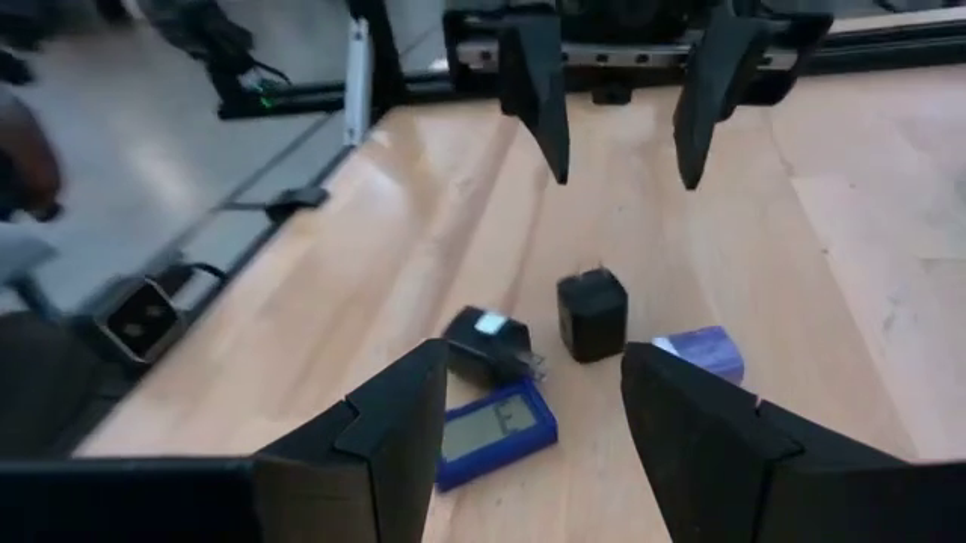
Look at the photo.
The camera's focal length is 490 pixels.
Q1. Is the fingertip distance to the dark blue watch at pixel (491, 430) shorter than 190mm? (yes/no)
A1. Yes

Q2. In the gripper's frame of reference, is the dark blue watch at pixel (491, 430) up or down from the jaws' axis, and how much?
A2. Down by 94mm

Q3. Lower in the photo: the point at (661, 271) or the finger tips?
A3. The finger tips

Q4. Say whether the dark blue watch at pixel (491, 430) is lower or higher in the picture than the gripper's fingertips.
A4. Lower

